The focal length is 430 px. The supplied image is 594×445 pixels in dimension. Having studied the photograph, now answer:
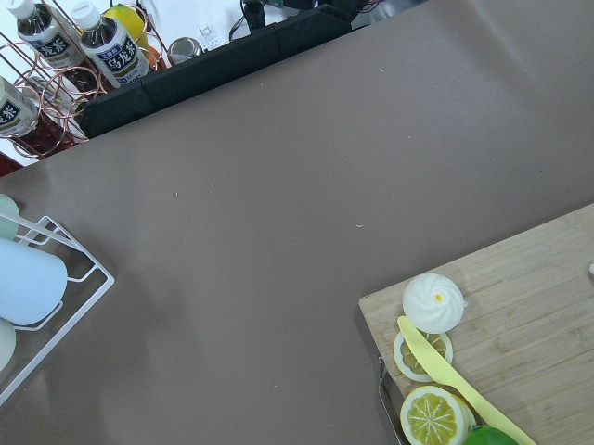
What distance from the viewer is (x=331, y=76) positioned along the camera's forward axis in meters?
0.579

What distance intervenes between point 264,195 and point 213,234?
0.260 feet

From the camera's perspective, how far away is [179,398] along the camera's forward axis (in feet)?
1.529

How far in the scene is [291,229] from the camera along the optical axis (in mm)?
515

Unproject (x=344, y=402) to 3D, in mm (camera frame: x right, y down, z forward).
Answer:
(49, 183, 444)

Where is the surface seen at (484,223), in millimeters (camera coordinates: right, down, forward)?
(212, -1, 489)

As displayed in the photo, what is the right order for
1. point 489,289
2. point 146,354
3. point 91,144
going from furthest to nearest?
1. point 91,144
2. point 146,354
3. point 489,289

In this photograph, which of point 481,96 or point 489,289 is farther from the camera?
point 481,96

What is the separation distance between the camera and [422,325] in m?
0.422

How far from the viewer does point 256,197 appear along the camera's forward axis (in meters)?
0.534

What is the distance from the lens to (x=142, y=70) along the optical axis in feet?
2.122

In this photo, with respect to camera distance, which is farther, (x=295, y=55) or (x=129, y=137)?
(x=295, y=55)

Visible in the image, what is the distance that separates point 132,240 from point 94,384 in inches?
6.67

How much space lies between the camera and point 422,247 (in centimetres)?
48.8

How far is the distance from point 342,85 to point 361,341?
0.329m

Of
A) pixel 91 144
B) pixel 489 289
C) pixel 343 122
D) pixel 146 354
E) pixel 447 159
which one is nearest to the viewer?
pixel 489 289

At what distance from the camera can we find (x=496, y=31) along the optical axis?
0.570 meters

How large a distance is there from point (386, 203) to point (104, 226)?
13.89 inches

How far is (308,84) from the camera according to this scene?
22.79 inches

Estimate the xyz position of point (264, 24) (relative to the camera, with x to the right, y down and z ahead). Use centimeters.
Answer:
(-6.0, -36.2, 77.7)

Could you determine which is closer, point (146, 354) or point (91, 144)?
point (146, 354)

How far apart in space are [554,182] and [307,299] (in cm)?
31.4

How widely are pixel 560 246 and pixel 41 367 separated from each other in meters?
0.592
